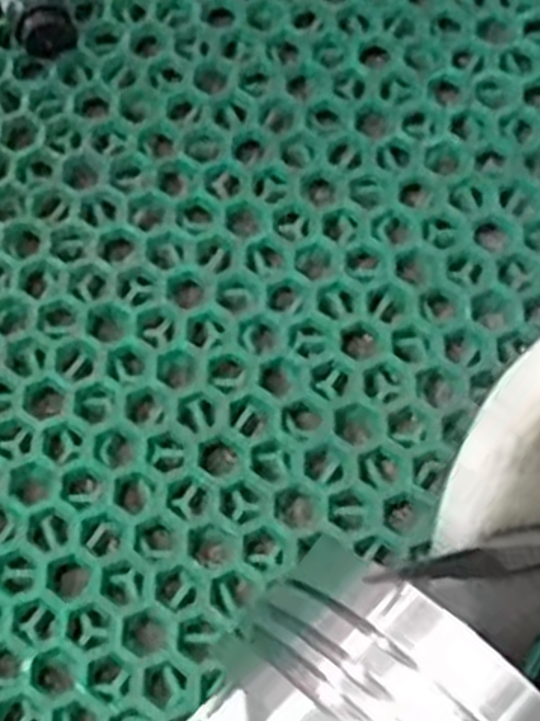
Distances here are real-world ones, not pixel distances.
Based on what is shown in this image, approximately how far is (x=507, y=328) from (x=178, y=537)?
91 mm

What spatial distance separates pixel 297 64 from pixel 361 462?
111 mm

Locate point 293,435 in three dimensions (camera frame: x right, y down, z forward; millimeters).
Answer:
(5, 17, 240)

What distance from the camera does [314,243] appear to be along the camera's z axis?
0.261 metres

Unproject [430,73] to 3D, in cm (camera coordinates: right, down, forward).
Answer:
(4.2, -7.4, 28.4)

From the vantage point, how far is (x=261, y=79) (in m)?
0.284

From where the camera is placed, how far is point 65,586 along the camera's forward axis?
9.07 inches

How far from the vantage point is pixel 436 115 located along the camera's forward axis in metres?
0.277

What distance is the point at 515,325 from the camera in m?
0.250

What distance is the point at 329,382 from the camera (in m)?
0.247

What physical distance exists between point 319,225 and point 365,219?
0.038 feet

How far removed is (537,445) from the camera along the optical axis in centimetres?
15.9

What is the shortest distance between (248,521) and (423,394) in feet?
0.165

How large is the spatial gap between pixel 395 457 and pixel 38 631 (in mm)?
88

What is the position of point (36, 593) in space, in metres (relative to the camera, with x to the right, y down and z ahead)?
(-0.051, 0.051, 0.225)

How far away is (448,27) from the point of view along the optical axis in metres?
0.291

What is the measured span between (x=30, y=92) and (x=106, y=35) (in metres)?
0.027

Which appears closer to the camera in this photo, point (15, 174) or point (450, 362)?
point (450, 362)

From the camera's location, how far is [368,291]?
0.255 meters
